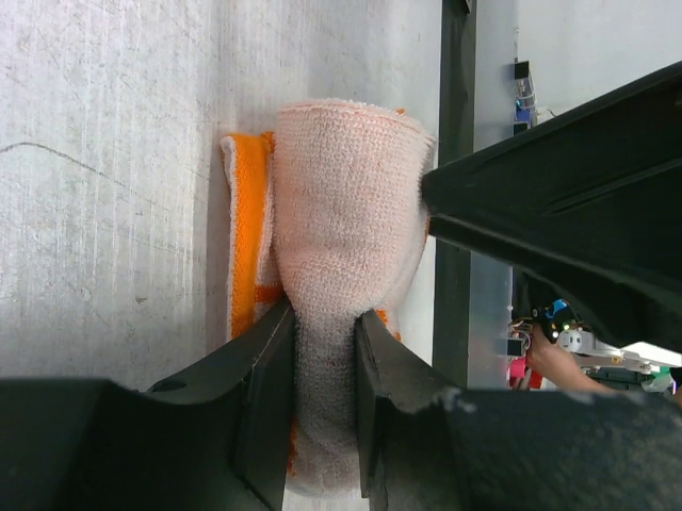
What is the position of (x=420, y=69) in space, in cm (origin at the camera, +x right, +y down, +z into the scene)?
(5.8, -13.7, 29.9)

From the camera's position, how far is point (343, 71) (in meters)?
0.197

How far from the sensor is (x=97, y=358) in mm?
96

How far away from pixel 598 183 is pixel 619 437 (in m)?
0.113

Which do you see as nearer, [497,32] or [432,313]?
[432,313]

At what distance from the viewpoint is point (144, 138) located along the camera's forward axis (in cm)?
10.5

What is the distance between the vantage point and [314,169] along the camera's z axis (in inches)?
4.74

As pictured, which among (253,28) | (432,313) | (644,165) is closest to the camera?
(644,165)

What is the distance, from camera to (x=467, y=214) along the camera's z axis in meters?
0.130

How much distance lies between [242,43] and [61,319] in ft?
0.330

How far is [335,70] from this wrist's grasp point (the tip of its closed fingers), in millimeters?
112

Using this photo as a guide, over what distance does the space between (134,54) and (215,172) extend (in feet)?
0.122

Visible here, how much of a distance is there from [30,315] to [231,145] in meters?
0.069

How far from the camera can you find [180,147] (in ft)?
0.379

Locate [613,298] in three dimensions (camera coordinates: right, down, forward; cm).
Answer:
(12.6, 1.8, 19.0)

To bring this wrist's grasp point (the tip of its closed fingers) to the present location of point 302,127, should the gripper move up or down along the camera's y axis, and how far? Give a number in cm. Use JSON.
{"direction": "up", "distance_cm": 5.6}

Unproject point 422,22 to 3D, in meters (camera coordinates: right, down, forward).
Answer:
(0.061, -0.172, 0.301)

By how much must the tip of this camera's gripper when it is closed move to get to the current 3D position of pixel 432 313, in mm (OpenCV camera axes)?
(80, 25, 186)

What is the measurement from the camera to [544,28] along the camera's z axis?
188.5 cm

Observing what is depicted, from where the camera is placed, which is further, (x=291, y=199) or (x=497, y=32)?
(x=497, y=32)

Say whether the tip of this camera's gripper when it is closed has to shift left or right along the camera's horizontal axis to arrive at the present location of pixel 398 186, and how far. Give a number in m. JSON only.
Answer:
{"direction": "right", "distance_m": 0.023}

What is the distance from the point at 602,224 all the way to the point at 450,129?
0.275 meters

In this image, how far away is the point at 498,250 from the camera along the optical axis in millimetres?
193

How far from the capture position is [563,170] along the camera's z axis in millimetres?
124

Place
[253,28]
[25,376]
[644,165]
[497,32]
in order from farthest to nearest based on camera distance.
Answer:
[497,32] → [253,28] → [644,165] → [25,376]

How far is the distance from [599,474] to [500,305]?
0.687m
